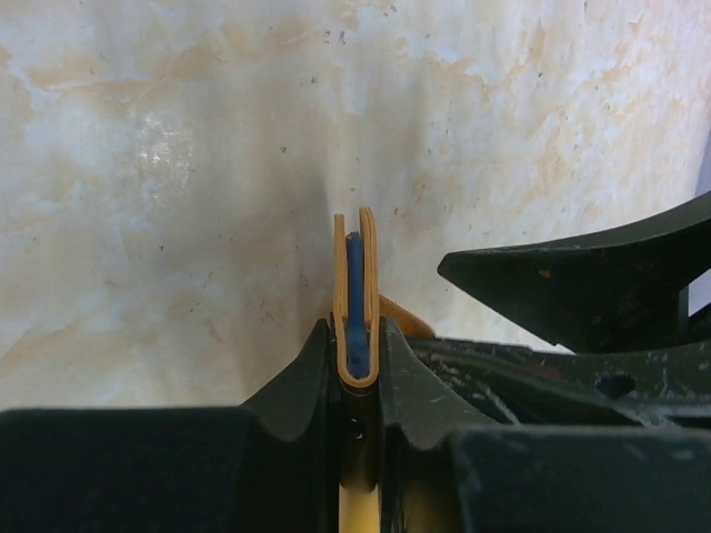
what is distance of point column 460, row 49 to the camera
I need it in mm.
212 mm
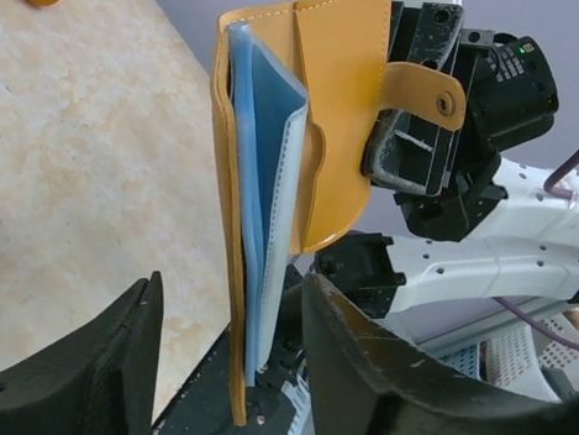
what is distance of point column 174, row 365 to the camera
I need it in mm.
461 mm
